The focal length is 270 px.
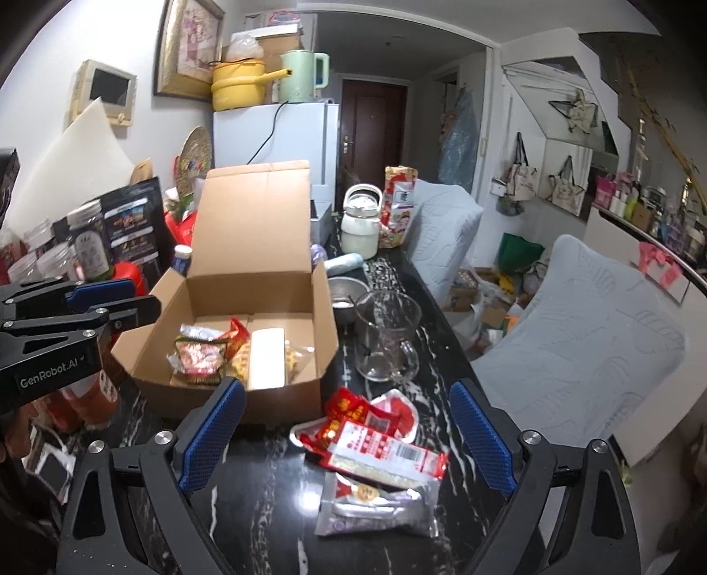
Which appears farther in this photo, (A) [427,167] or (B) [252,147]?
(A) [427,167]

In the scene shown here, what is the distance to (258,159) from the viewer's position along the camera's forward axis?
936 mm

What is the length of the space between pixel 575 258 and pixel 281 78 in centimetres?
116.9

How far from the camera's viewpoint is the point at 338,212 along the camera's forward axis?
1080mm

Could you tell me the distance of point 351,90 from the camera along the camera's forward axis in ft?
9.551

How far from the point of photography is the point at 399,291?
0.593 meters

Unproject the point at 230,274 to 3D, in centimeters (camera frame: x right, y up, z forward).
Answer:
(-20.3, 4.8, 43.9)

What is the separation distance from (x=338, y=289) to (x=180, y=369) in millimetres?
316

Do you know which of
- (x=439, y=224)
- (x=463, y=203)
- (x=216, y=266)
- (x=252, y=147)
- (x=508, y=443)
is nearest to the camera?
(x=508, y=443)

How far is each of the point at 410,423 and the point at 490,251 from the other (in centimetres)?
210.2

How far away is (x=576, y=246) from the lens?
0.479m

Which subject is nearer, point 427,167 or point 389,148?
point 427,167

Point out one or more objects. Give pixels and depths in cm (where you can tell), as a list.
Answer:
- open cardboard box (325, 310): 33.2 cm
- metal bowl (343, 292): 52.2 cm
- silver pouch (376, 504): 20.1 cm
- glass mug (389, 336)
- white kettle (360, 221): 64.1 cm

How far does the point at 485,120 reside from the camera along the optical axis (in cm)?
141.3

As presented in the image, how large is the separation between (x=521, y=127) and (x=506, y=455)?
2277 millimetres

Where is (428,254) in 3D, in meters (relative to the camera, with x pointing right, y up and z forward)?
(0.226, 0.132, 0.736)

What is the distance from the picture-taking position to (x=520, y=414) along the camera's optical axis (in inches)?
20.11

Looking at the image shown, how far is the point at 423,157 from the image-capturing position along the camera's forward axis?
2937 millimetres
